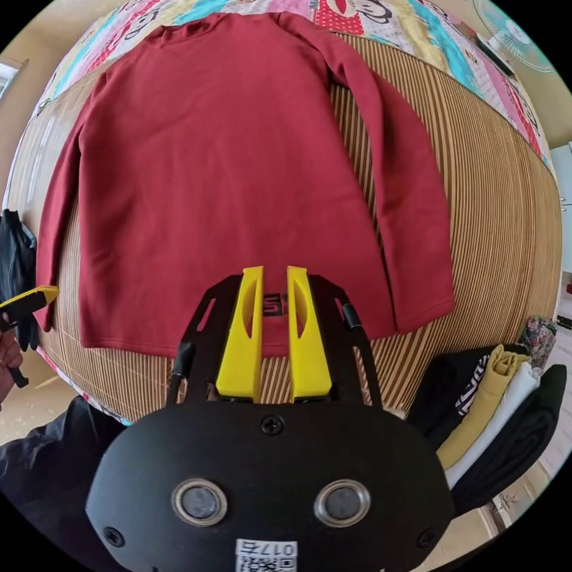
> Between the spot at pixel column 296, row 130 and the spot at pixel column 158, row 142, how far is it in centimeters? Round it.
21cm
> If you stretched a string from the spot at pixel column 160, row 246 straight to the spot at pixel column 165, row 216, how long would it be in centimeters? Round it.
4cm
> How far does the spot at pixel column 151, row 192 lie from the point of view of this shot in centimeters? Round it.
23cm
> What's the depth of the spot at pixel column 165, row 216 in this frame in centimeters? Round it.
24cm
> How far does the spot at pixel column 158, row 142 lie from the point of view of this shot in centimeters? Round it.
21cm
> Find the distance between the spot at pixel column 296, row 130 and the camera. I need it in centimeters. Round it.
22cm
